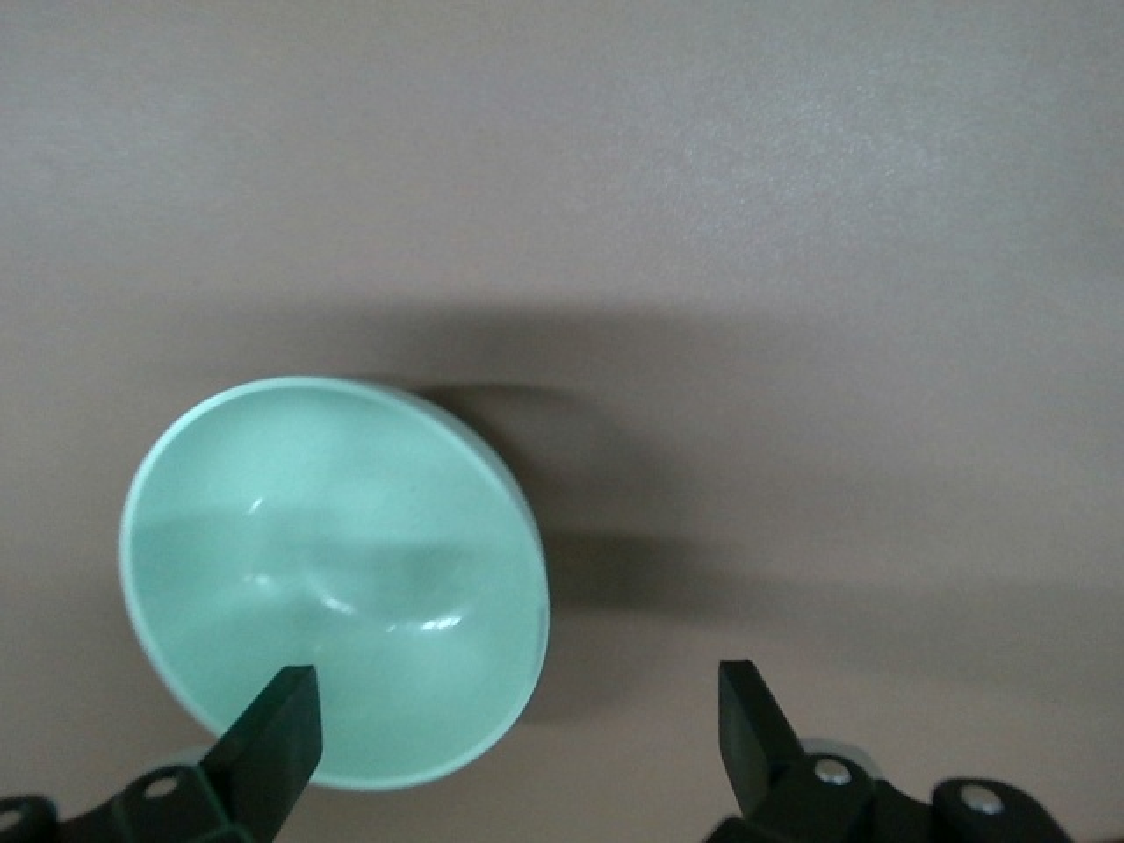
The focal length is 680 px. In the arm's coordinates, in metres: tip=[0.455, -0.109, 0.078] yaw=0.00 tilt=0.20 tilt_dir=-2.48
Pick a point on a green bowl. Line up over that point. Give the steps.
Green bowl: pixel (322, 522)
Going straight down, the gripper lands at: (551, 589)
Gap right in the image ≈ -0.092 m
Gap up in the image ≈ 0.002 m
Image right, in the arm's axes = (cos(yaw), sin(yaw)) = (cos(0.00), sin(0.00)) = (1.000, 0.000)
Image up, in the arm's axes = (-sin(yaw), cos(yaw)) = (0.000, 1.000)
Move = gap right · image right + gap up · image up = -0.092 · (1.000, 0.000) + 0.002 · (0.000, 1.000) = (-0.092, 0.002) m
New position = tip + move = (0.455, -0.109) + (-0.092, 0.002) = (0.363, -0.107) m
Distance to move = √((-0.092)² + 0.002²) = 0.092 m
Lined up before the move (within 0.02 m)? 0.092 ≥ 0.02, so no
